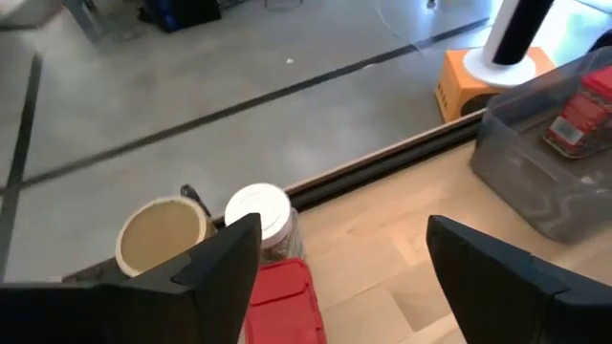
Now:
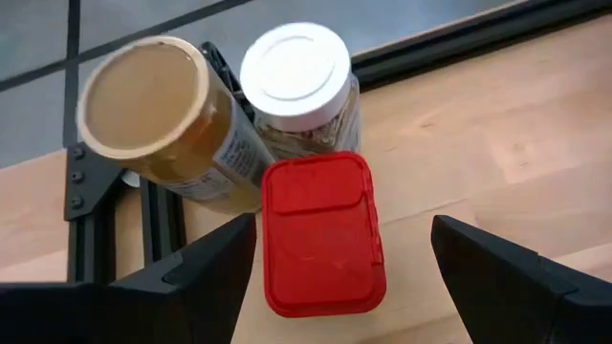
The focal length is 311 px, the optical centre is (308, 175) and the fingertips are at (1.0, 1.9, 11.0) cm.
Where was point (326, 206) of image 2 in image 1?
[283, 295]
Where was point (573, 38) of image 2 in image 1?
[432, 166]
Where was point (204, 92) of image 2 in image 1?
[204, 229]
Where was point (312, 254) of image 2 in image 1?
[276, 329]
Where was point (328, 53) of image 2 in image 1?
[276, 201]
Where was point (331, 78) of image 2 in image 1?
[280, 216]
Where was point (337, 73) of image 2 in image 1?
[283, 212]
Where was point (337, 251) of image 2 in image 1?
[291, 325]
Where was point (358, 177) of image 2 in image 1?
[301, 273]
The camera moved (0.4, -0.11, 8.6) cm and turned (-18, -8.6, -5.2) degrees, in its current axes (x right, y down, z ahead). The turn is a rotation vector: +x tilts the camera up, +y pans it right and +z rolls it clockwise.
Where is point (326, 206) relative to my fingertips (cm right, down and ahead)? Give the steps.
In image 1: (283, 295)
Lens distortion: small, but the parallax is too slight for a reliable depth
Estimated depth ≈ 12.7 cm
Right of the camera = (x - centre x) · depth / focal length = (326 - 308) · 12.7 / 311 = 0.7 cm
Down from the camera = (y - centre y) · depth / focal length = (206 - 175) · 12.7 / 311 = 1.3 cm
Offset = (right, down, depth) - fingertips = (0.7, 1.3, 12.7) - (1.0, 1.9, 11.0) = (-0.3, -0.6, 1.7) cm
Between the fingers? no
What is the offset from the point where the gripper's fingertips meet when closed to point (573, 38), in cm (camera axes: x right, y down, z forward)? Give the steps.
In image 1: (432, 166)
Lens distortion: small
Corrected for the turn = (432, 166) rotated by (18, 8.6, 5.2) degrees = (505, 75)
Shift in x = 505 - 573 = -68 px
Pixels from centre = 505 - 308 = 197 px
Depth = (focal length · move right - pixels from centre · move ahead) / shift = (311 · 0.4 - 197 · 8.6) / (-68) = (124.4 - 1694.2) / (-68) = -1569.8 / (-68) = 23.1 cm
Right of the camera ≈ 19.9 cm
Down from the camera ≈ -10.3 cm
Offset = (right, down, depth) - fingertips = (19.9, -10.3, 23.1) - (1.0, 1.9, 11.0) = (18.9, -12.2, 12.1) cm
Between the fingers? no
